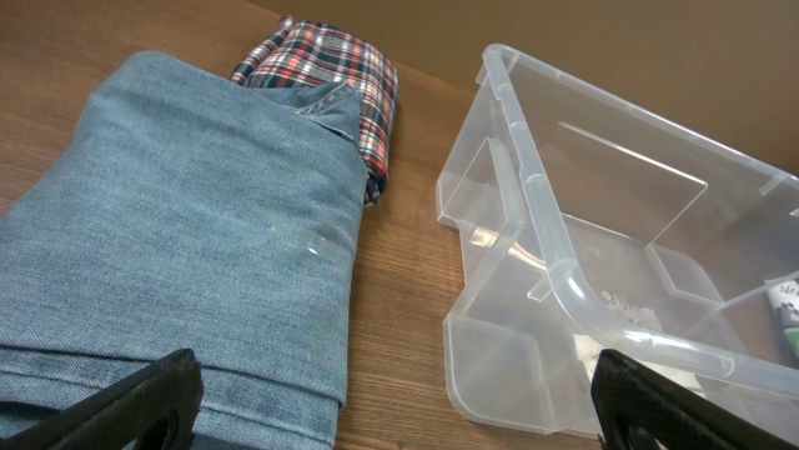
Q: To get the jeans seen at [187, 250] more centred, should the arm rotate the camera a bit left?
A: yes
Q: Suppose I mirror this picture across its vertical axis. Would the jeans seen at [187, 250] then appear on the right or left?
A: right
